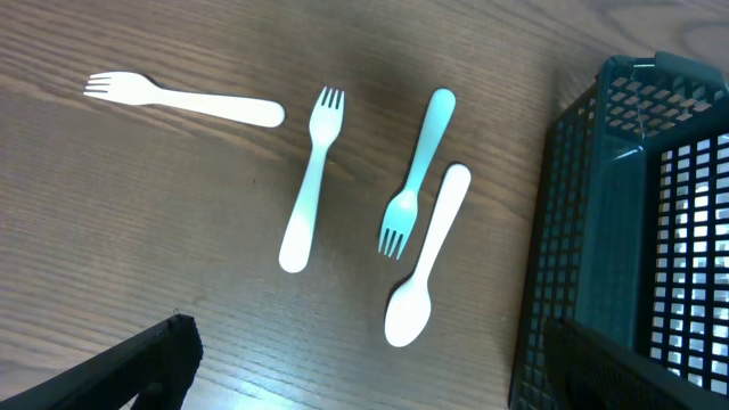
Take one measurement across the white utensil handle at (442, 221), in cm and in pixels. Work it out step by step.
Physical size ≈ 10.5 cm
Opposite edges: (422, 280), (462, 165)
Size in the image = √((462 − 422)² + (280 − 165)²) = 122 px
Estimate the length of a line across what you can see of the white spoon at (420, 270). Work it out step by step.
Physical size ≈ 15.7 cm
Opposite edges: (398, 346), (452, 165)
Size in the image = √((452 − 398)² + (346 − 165)²) = 189 px
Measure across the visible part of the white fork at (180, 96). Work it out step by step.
Physical size ≈ 16.0 cm
Opposite edges: (87, 81), (284, 114)
Size in the image = √((284 − 87)² + (114 − 81)²) = 200 px
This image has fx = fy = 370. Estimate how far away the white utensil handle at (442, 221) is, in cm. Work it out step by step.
Depth = focal length × physical size / size in the image = 370 × 10.5 / 122 = 31.8 cm
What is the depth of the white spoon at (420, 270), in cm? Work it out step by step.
Depth = focal length × physical size / size in the image = 370 × 15.7 / 189 = 30.7 cm
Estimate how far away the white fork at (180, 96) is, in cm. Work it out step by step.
Depth = focal length × physical size / size in the image = 370 × 16.0 / 200 = 29.6 cm
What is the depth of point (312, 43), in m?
0.331
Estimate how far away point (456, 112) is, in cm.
33.7
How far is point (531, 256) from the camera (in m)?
0.314
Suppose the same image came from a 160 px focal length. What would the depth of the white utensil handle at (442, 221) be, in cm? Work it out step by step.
Depth = focal length × physical size / size in the image = 160 × 10.5 / 122 = 13.8 cm
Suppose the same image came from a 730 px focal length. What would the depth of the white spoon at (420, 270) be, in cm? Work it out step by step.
Depth = focal length × physical size / size in the image = 730 × 15.7 / 189 = 60.6 cm
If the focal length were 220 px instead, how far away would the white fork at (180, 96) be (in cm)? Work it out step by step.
Depth = focal length × physical size / size in the image = 220 × 16.0 / 200 = 17.6 cm
